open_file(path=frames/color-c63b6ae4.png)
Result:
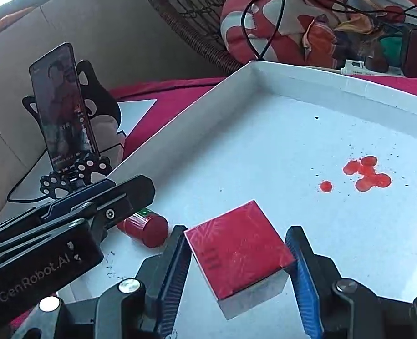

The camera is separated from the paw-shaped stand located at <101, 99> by 33 cm.
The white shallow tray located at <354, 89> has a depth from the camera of 23 cm.
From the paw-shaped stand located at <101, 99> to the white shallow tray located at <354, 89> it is 29 cm.
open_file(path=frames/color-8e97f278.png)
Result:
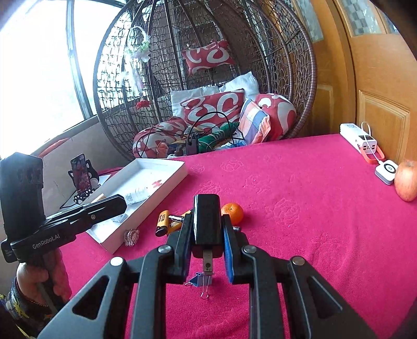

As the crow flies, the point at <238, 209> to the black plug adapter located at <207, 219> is 16 cm.
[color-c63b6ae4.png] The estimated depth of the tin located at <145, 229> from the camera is 22 cm.
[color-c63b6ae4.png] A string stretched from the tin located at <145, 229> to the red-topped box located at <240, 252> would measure 14 cm.
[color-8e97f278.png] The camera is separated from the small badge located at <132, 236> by 28 cm.
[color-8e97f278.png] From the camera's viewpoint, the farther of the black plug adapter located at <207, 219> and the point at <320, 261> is the point at <320, 261>.
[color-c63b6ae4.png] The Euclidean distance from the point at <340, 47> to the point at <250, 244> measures 36 cm.
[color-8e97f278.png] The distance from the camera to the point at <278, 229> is 23 cm.
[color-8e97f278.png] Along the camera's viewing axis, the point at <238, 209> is 26 cm out.
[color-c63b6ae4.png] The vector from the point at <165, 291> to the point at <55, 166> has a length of 29 cm.
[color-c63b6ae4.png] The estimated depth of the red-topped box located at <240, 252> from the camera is 10 cm.
